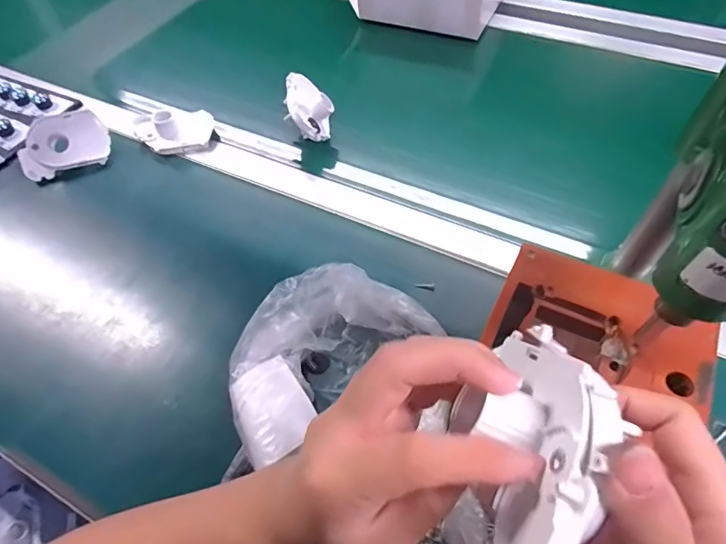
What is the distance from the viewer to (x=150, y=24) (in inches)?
31.97

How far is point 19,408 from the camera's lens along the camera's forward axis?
1.320ft

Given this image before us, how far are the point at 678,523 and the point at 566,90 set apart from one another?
0.700 metres

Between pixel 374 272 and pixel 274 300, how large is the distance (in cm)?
12.4

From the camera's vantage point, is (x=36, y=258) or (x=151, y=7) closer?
(x=36, y=258)

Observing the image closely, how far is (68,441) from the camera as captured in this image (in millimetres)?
387

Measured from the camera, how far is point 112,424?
398 mm

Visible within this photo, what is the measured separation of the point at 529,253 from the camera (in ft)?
1.252

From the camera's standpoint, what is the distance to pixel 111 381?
0.418m

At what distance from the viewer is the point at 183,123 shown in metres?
0.577

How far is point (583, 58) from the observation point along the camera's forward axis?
0.686 meters

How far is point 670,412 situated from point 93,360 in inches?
17.42

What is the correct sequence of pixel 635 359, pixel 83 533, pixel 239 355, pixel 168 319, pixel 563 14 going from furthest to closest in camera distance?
pixel 563 14 → pixel 168 319 → pixel 239 355 → pixel 635 359 → pixel 83 533

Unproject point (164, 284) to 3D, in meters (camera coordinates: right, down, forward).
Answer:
(-0.202, 0.013, 0.473)

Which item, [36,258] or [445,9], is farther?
[445,9]

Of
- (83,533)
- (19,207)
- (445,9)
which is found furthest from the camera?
(445,9)

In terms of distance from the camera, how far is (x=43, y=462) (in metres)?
0.374

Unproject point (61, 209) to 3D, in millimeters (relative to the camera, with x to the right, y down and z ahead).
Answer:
(-345, -72, 532)

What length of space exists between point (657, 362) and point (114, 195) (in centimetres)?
56.5

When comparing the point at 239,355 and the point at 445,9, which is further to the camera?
the point at 445,9

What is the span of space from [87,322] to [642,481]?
0.466 m

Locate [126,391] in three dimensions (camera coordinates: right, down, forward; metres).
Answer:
(-0.211, 0.107, 0.414)

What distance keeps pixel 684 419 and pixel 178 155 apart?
576mm
